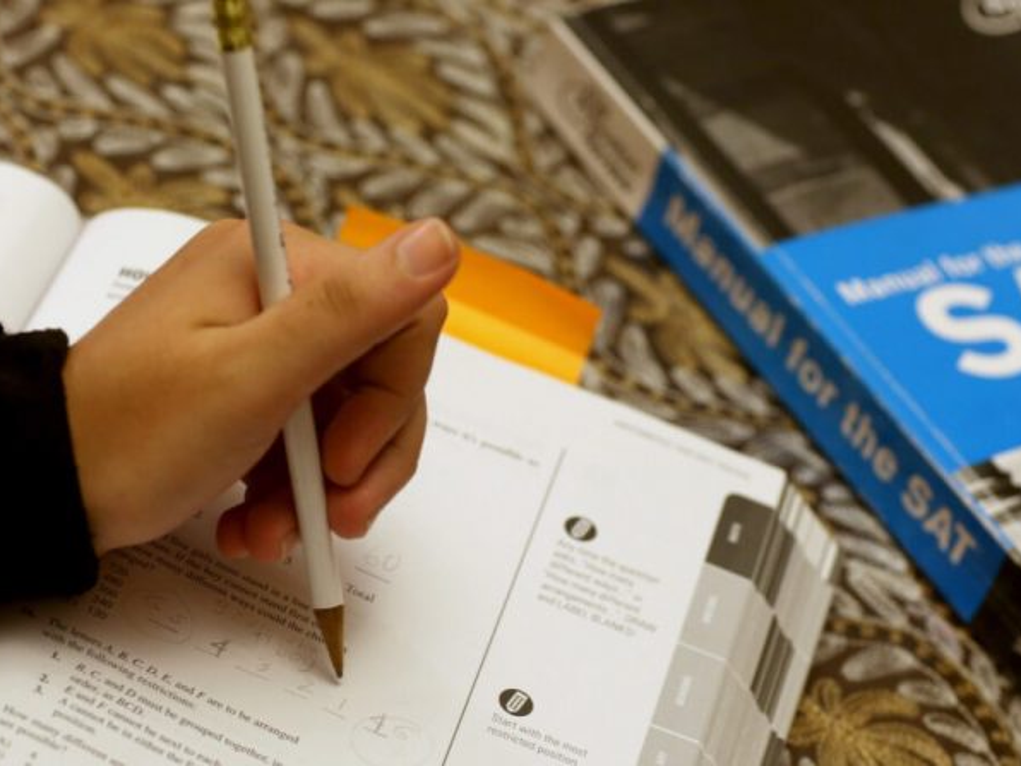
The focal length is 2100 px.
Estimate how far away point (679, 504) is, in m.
0.486
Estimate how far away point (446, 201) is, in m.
0.557
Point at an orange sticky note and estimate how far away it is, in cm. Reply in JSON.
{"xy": [501, 304], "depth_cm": 52.0}
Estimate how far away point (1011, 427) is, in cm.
51.2
